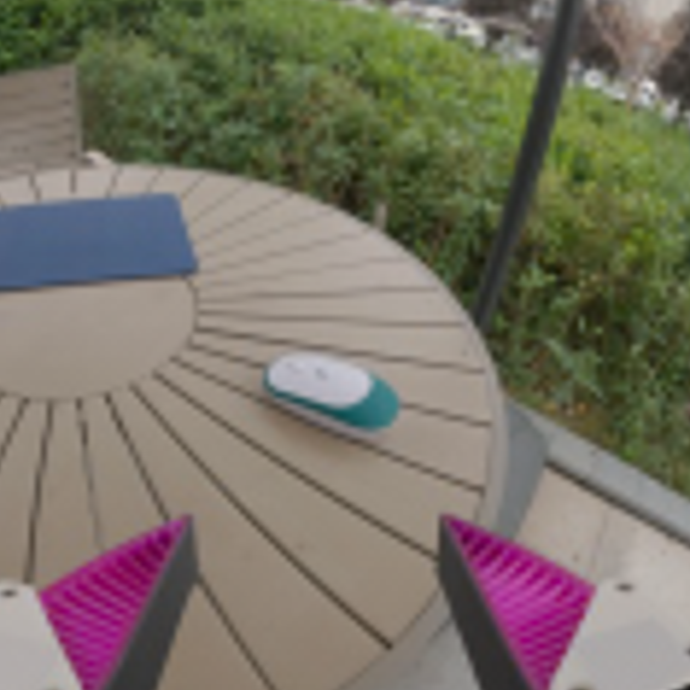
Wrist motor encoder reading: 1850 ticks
> the mouse at 330,394 vs the green hedge at 663,236, which is further away
The green hedge is the farther one.
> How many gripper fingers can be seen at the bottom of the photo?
There are two gripper fingers.
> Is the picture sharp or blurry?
Rather blurry
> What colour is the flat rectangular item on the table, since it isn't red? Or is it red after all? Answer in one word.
Blue
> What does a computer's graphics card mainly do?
It produces the images that are shown on the screen.
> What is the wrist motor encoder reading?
1850 ticks
